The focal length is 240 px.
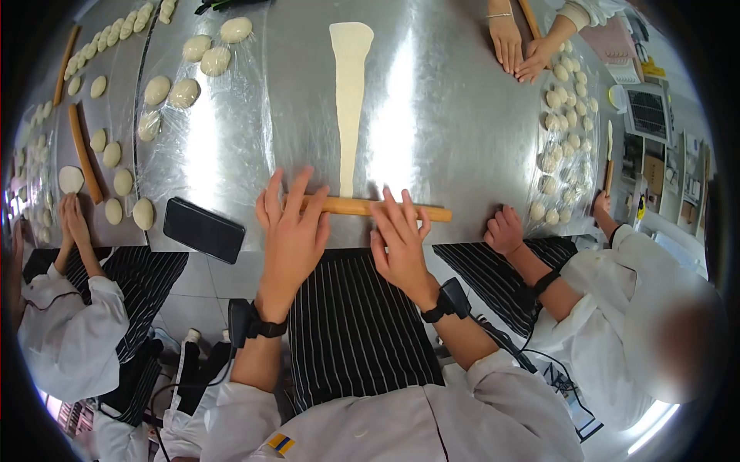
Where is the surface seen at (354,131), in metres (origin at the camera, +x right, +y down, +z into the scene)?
(-0.015, -0.163, 0.353)

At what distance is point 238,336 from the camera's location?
27.4cm

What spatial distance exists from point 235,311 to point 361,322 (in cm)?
36.3

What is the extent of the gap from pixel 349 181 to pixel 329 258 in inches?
19.15

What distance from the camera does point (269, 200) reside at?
0.309 meters

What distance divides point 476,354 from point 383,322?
268 millimetres

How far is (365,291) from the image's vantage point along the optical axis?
2.229 feet

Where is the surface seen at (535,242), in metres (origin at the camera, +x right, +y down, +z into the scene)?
(0.600, 0.030, 0.663)

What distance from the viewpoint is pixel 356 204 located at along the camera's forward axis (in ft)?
1.243

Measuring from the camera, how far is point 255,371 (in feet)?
0.997

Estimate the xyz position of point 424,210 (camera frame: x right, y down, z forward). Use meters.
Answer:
(0.107, -0.041, 0.400)

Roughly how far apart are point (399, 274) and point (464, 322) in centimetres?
15.8

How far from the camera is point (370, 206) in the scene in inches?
14.66

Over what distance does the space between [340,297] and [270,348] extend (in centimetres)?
34.9

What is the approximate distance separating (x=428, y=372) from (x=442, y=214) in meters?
0.360

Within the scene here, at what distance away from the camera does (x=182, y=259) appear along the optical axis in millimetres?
773

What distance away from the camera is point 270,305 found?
1.024 ft

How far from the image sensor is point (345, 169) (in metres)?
0.378
